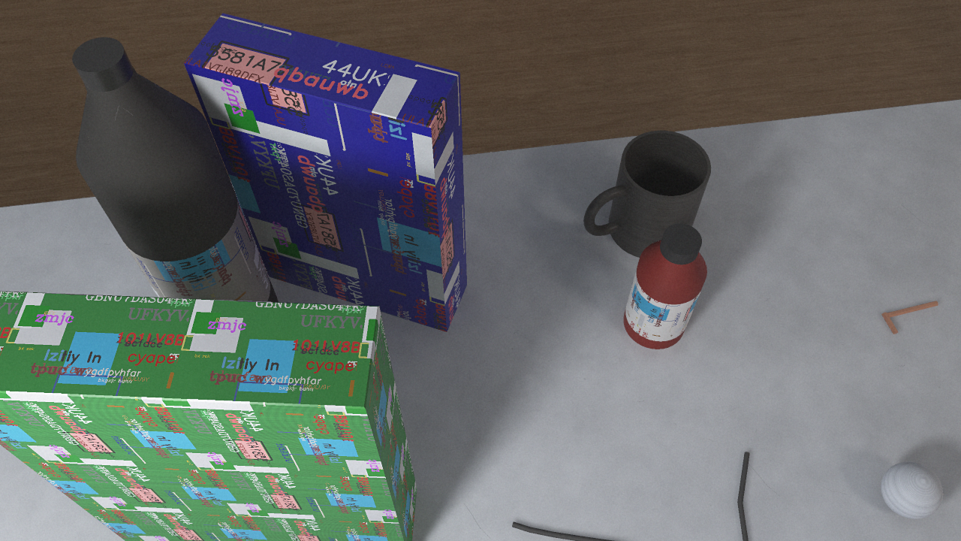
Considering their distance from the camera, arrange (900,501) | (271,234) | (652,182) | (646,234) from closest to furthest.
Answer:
1. (900,501)
2. (271,234)
3. (646,234)
4. (652,182)

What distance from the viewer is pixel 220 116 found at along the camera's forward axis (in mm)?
596

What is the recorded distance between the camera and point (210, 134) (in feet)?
1.88

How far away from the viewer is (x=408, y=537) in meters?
0.62

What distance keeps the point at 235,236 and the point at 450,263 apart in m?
0.17

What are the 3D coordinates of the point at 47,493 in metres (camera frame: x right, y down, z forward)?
(-0.346, 0.178, 0.671)

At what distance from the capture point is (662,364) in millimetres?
731

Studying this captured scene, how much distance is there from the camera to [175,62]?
2.12 m

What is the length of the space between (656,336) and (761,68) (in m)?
1.59

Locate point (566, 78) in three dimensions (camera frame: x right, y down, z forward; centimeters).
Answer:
(21.3, -47.6, 208.0)

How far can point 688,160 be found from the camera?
76.6 centimetres

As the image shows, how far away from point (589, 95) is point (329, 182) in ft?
5.00

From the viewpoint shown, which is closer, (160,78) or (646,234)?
(646,234)

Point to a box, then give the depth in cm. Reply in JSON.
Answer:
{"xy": [341, 164], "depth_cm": 59.3}

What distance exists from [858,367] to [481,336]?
329mm

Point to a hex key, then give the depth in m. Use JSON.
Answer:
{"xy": [905, 311], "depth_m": 0.754}

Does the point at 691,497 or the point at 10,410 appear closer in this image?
the point at 10,410

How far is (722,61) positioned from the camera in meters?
2.11

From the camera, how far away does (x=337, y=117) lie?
55.1 cm
